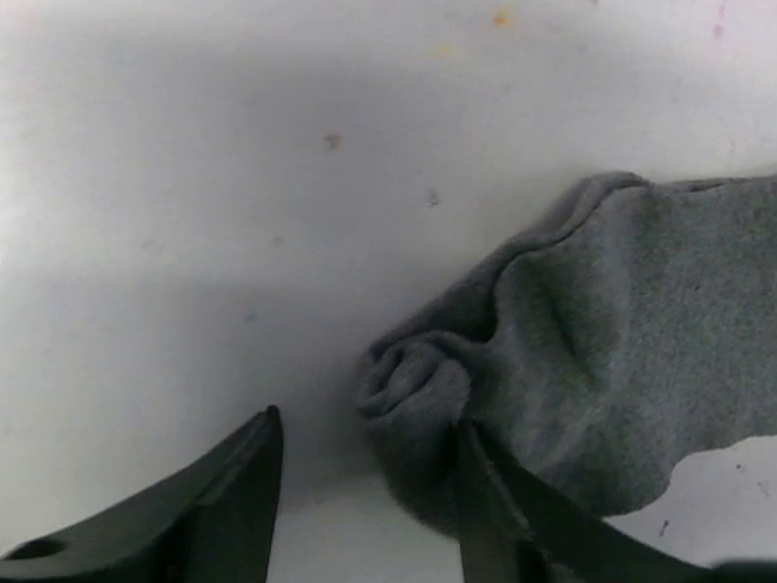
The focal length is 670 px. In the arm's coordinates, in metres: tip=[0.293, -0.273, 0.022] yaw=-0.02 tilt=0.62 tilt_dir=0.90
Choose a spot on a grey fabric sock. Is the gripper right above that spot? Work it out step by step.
Grey fabric sock: at (667, 321)
Where the gripper would land: (359, 418)
Offset right in the image ≈ 0.088 m
Offset up in the image ≈ 0.012 m
Image right, in the arm's axes = (cos(yaw), sin(yaw)) = (cos(-0.02), sin(-0.02)) = (1.000, -0.020)
Image up, in the arm's axes = (-sin(yaw), cos(yaw)) = (0.020, 1.000)
Move = offset right · image right + offset up · image up = 0.088 · (1.000, -0.020) + 0.012 · (0.020, 1.000) = (0.088, 0.010) m
Target = tip + move = (0.293, -0.273) + (0.088, 0.010) = (0.381, -0.263) m
Distance to move = √(0.088² + 0.010²) = 0.089 m
Lined up (within 0.02 m)? 0.089 ≥ 0.02, so no
